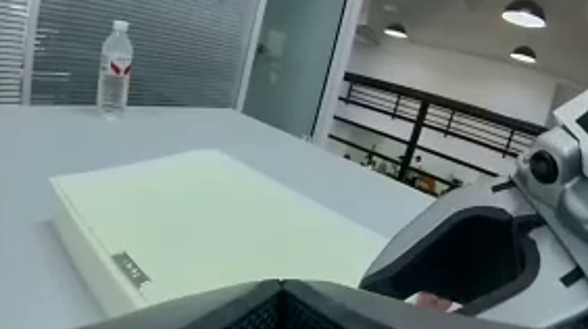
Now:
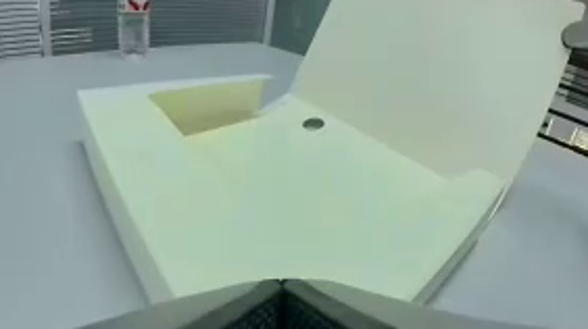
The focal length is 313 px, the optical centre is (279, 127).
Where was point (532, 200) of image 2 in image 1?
hidden
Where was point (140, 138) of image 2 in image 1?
[110, 232]
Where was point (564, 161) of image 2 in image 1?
hidden
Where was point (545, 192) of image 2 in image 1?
hidden
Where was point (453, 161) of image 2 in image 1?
hidden
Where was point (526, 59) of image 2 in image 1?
moved
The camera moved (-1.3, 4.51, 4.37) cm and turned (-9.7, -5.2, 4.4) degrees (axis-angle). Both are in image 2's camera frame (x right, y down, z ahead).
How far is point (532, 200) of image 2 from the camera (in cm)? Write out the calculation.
In image 1: hidden, so can't triangulate
Depth ≈ 30.5 cm
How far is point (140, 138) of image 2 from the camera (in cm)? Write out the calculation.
In image 1: (110, 232)
Lens distortion: too large to triangulate
Depth ≈ 20.5 cm
